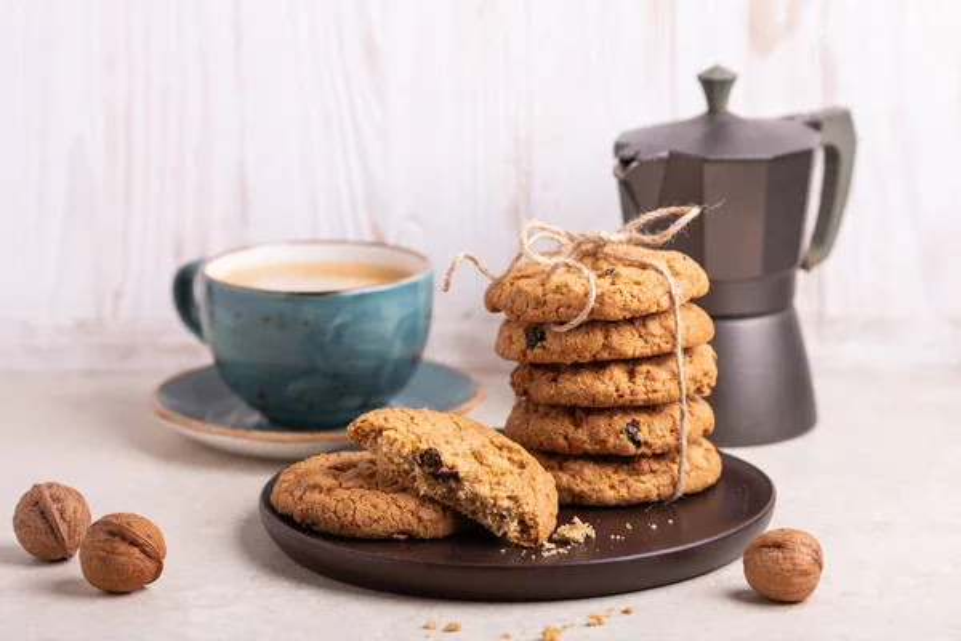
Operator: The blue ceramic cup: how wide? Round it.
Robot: roughly 4 in
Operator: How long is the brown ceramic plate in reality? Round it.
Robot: roughly 8 in
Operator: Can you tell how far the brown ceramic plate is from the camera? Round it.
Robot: roughly 36 in
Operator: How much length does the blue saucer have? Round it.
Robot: roughly 6 in
